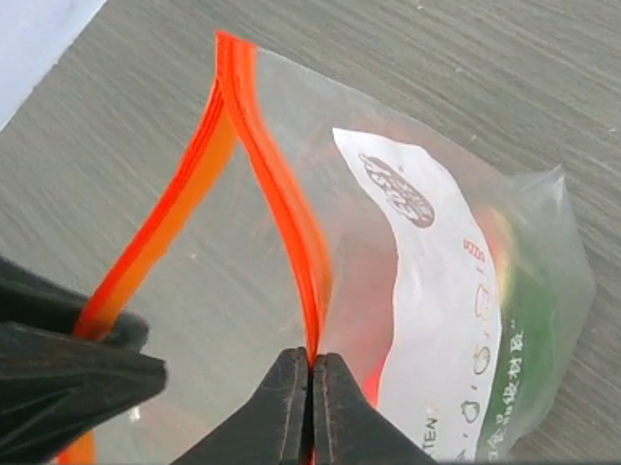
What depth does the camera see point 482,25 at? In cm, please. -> about 47.1 centimetres
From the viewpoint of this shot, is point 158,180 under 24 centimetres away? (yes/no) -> no
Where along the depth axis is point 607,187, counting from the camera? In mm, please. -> about 400 millimetres
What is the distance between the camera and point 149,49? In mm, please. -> about 587 millimetres
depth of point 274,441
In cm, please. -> about 8.9 centimetres
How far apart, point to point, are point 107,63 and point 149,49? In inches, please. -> about 1.8 inches
